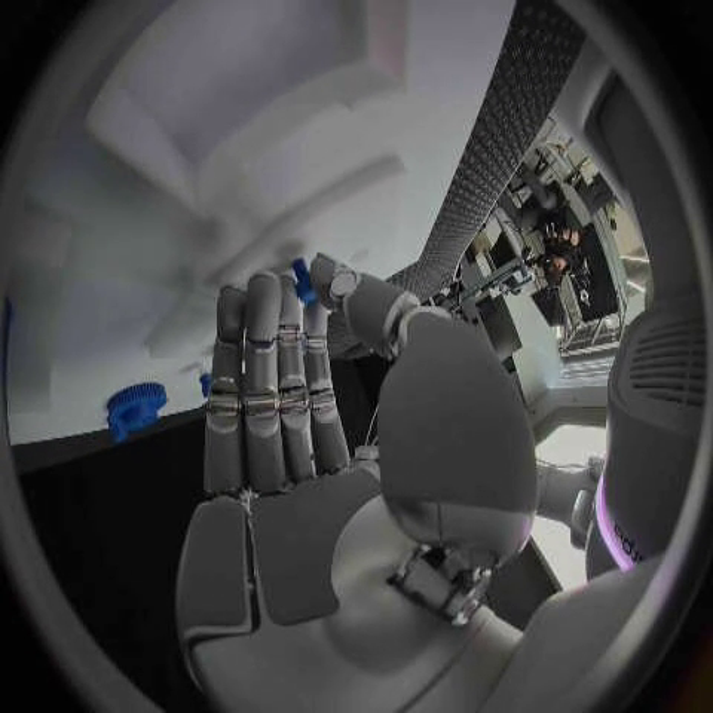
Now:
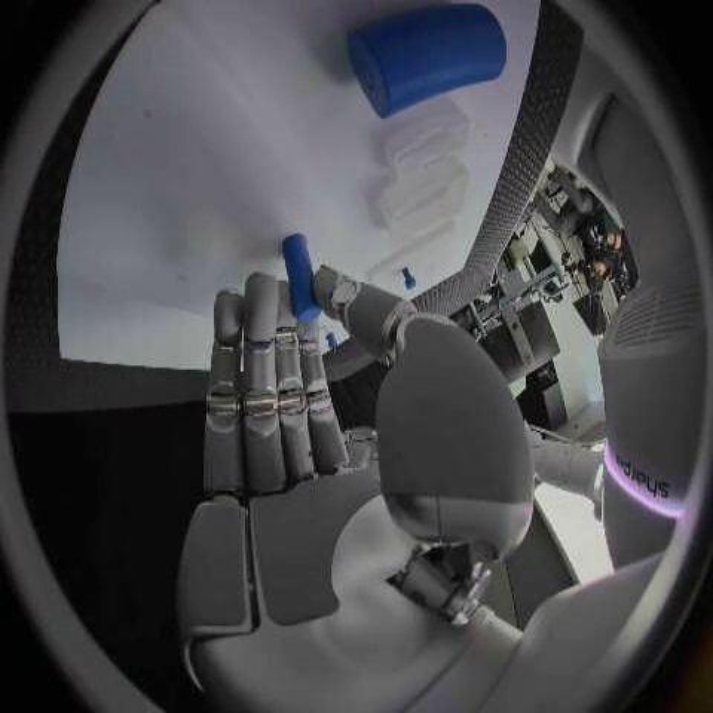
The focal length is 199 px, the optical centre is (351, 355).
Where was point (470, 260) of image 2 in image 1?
[430, 248]
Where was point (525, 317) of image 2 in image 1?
[485, 310]
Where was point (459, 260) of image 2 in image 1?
[415, 252]
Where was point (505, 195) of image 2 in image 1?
[496, 139]
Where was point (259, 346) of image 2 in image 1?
moved
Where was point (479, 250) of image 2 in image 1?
[444, 233]
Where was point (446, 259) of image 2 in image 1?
[391, 243]
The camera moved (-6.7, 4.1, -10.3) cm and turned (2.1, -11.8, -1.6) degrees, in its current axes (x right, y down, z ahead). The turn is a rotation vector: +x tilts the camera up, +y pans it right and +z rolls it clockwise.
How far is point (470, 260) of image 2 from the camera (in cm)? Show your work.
Match in image 1: (430, 248)
Lens distortion: too large to triangulate
Estimated depth ≈ 30.9 cm
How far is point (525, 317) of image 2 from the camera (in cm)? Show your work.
Match in image 1: (485, 310)
Lens distortion: too large to triangulate
Estimated depth ≈ 101.2 cm
